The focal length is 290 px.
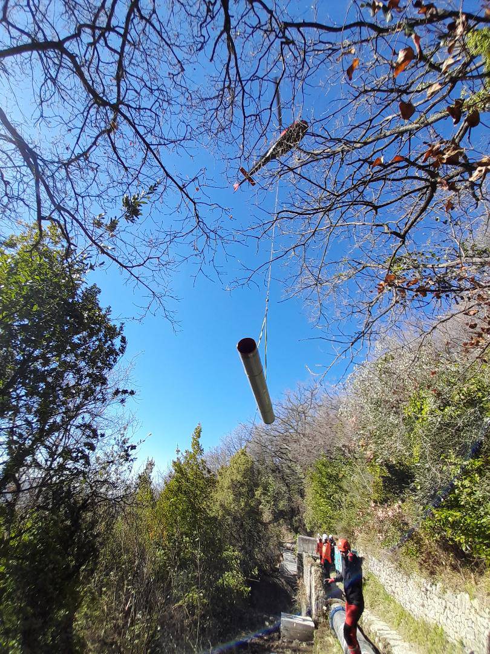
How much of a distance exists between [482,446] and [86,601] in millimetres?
6196

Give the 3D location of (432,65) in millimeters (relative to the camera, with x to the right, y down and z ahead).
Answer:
(1277, -1785, 1961)

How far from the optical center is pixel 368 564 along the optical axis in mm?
8914

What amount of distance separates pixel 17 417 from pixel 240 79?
4.01 meters

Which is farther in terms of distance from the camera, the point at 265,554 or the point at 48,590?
the point at 265,554

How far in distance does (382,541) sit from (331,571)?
23.5ft

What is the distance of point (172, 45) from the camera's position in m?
2.32

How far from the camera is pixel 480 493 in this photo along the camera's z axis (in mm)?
4312

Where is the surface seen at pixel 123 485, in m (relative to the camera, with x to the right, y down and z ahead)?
(-2.11, 2.75, 4.99)

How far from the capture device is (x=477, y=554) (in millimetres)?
4332

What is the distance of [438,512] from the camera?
4.96 meters

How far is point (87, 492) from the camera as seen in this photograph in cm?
404

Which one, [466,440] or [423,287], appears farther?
[466,440]

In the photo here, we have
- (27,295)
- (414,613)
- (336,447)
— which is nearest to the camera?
(27,295)

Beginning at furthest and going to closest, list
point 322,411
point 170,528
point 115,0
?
point 322,411, point 170,528, point 115,0

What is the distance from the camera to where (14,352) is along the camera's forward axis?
10.9 feet

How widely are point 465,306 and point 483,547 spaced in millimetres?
3705

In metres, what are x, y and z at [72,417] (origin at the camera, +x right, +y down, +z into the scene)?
(-2.31, 1.22, 3.86)

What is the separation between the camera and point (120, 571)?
5.13m

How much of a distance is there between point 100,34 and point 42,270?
99.6 inches

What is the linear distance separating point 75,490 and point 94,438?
2.20 ft

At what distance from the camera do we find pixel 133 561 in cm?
557

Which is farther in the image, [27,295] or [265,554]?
[265,554]
